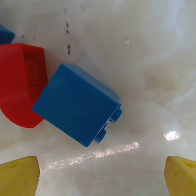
<question>From where the fingers are now, what move reaches the red brick at (17, 89)? Give all three directions. Measure in centimetres. Return JSON. Use signs: + is right and down and forward.</question>
<answer>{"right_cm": -4.7, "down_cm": -3.4, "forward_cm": 2.2}</answer>
<question>How far from the tips of my gripper is the blue brick at (76, 103) in centimetres? Return JSON.</question>
<answer>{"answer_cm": 3.6}</answer>
